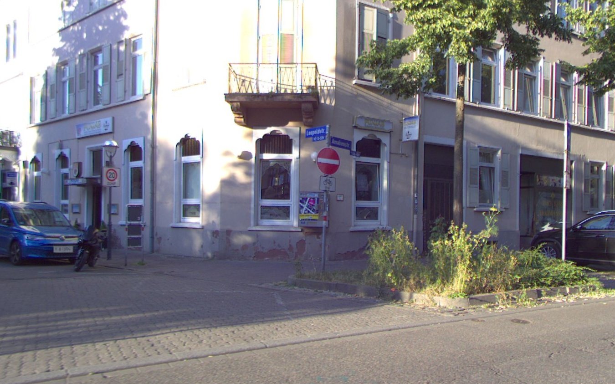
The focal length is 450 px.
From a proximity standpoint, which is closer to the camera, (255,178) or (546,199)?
(255,178)

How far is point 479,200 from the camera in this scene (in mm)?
17799

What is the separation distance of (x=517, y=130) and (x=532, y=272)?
11.6m

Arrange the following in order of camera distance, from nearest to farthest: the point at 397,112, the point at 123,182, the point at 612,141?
the point at 397,112 < the point at 123,182 < the point at 612,141

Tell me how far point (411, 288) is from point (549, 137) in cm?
1526

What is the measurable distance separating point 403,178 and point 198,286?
909cm

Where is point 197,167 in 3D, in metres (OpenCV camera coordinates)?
(-3.64, -0.76, 14.80)

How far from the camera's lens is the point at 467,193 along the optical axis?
17165 millimetres

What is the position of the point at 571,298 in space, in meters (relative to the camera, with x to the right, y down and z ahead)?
(4.80, 1.86, 8.06)

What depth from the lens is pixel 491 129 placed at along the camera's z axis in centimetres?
1801

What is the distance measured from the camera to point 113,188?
17875 mm

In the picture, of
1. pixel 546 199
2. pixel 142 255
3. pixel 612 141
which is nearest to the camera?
pixel 142 255

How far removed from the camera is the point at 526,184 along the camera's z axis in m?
20.4

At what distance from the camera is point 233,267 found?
1168cm

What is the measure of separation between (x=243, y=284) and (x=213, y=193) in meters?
5.63

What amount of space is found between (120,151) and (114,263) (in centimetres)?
643

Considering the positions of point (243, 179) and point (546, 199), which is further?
point (546, 199)

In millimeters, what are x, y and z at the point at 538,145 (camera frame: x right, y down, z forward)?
(9975, -1903, 19406)

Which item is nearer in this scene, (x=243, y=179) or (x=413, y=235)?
(x=243, y=179)

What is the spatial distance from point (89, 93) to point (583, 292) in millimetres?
19302

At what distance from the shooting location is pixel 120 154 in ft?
57.8

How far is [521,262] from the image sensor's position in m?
9.75

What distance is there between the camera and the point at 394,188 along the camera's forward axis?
15454 mm
